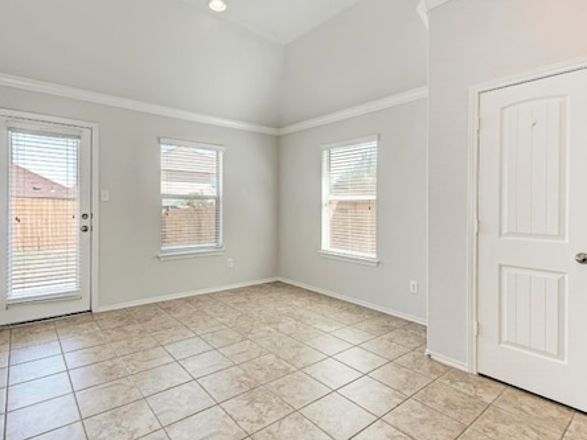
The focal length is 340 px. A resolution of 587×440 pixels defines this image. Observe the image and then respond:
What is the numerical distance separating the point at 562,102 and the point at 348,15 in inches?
80.9

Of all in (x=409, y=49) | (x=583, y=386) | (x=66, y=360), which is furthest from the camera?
(x=409, y=49)

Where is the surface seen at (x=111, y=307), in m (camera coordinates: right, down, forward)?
(-2.13, 1.01, 3.92)

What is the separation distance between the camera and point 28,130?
3287 millimetres

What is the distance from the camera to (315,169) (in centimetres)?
487

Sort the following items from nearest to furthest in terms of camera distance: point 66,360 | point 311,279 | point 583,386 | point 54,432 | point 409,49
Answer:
point 54,432 < point 583,386 < point 66,360 < point 409,49 < point 311,279

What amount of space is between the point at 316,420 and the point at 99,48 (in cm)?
376

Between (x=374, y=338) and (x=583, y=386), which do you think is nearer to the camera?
(x=583, y=386)

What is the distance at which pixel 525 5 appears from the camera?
89.5 inches

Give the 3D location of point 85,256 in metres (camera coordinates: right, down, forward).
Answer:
(-2.34, 0.41, 3.70)

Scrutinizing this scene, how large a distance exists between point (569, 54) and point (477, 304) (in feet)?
5.68

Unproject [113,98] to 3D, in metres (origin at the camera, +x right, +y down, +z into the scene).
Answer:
(-2.11, -1.42, 3.76)

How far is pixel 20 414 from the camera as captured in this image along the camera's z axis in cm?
202

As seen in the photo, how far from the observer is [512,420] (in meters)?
2.14

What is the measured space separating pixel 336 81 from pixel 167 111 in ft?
7.08

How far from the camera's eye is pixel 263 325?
3.56 metres

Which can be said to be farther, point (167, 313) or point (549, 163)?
point (167, 313)

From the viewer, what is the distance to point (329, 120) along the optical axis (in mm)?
4607

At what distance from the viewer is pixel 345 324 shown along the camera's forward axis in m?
3.68

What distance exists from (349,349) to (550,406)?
1.35 meters

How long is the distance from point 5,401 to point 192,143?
3.24 metres

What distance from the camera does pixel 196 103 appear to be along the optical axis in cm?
430

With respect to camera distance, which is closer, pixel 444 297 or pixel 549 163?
pixel 549 163
